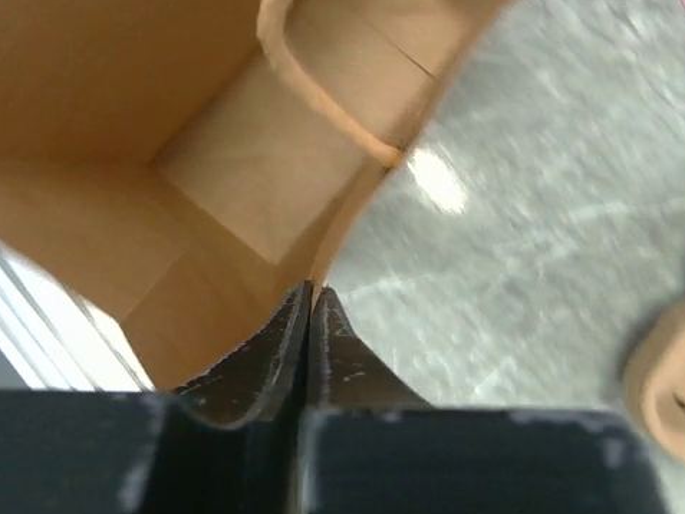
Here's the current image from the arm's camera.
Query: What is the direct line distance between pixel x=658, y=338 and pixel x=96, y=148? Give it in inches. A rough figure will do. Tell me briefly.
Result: Around 15 in, point to point.
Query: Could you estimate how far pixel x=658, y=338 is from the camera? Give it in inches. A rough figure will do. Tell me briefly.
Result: Depth: 15 in.
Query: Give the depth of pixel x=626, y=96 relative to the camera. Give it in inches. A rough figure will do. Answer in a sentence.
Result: The depth is 16 in.
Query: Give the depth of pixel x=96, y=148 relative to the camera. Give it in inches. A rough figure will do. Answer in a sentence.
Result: The depth is 13 in.
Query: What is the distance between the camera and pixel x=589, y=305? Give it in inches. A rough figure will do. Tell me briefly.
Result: Roughly 17 in.
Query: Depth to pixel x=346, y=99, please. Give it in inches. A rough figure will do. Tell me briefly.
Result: Roughly 16 in.
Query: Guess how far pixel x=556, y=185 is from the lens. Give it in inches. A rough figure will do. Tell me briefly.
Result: Roughly 16 in from the viewpoint.
